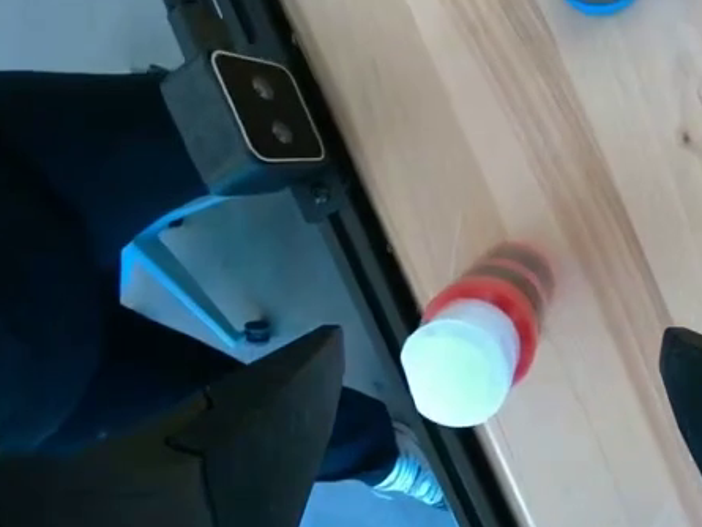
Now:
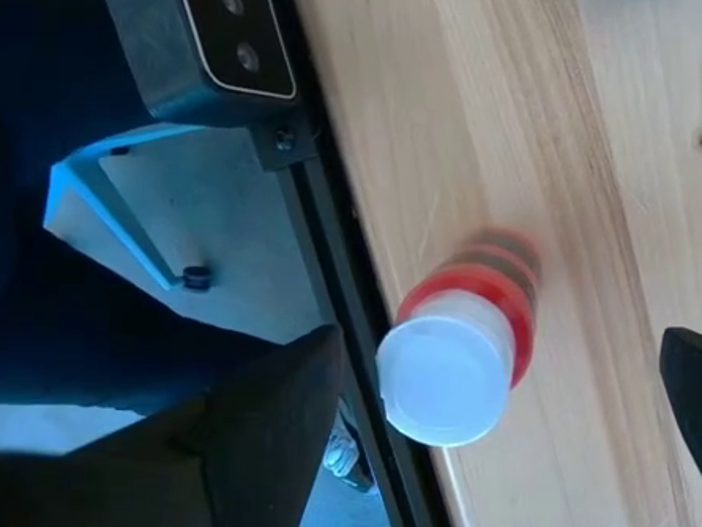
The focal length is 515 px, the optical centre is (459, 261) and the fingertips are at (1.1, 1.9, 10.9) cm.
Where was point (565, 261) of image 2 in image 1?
[579, 262]
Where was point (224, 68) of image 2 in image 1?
[264, 145]
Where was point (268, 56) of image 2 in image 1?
[298, 128]
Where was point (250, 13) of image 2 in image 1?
[278, 96]
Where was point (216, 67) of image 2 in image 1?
[258, 145]
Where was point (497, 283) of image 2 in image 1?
[504, 292]
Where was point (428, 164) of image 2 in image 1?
[445, 194]
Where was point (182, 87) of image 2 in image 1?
[232, 166]
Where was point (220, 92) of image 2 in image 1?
[263, 165]
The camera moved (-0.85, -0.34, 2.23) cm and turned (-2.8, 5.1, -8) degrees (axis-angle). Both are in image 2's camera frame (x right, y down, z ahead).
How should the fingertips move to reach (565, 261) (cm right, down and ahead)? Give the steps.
Match in image 1: (579, 262)
Lens distortion: small
Without the rotation = (579, 262) rotated by (2.8, -5.1, 8) degrees = (532, 250)
Parallax in x = 532 - 565 = -33 px
Pixels from centre = 532 - 459 = 73 px
Depth = (focal length * move right - pixels from centre * move ahead) / parallax = (515 * (-0.85) - 73 * 2.23) / (-33) = (-437.75 - 162.79) / (-33) = -600.54 / (-33) = 18.2 cm
Right of the camera = (x - centre x) * depth / focal length = (565 - 459) * 18.2 / 515 = 3.7 cm
Down from the camera = (y - centre y) * depth / focal length = (261 - 261) * 18.2 / 515 = 0.0 cm
Offset = (right, down, depth) - fingertips = (3.7, 0.0, 18.2) - (1.1, 1.9, 10.9) = (2.6, -1.9, 7.3) cm
Would closing now pinch that exact spot? no
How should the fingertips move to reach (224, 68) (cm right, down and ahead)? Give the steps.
Match in image 1: (264, 145)
Lens distortion: small
Without the rotation = (264, 145) rotated by (2.8, -5.1, 8) degrees = (228, 83)
Parallax in y = 83 - 68 = 15 px
Pixels from centre = 83 - 261 = -178 px
Depth = (focal length * move down - pixels from centre * move ahead) / parallax = (515 * (-0.34) - (-178) * 2.23) / 15 = (-175.1 - (-396.94)) / 15 = 221.84 / 15 = 14.8 cm
Right of the camera = (x - centre x) * depth / focal length = (224 - 459) * 14.8 / 515 = -6.8 cm
Down from the camera = (y - centre y) * depth / focal length = (68 - 261) * 14.8 / 515 = -5.5 cm
Offset = (right, down, depth) - fingertips = (-6.8, -5.5, 14.8) - (1.1, 1.9, 10.9) = (-7.9, -7.4, 3.9) cm
Would closing now pinch that exact spot? no
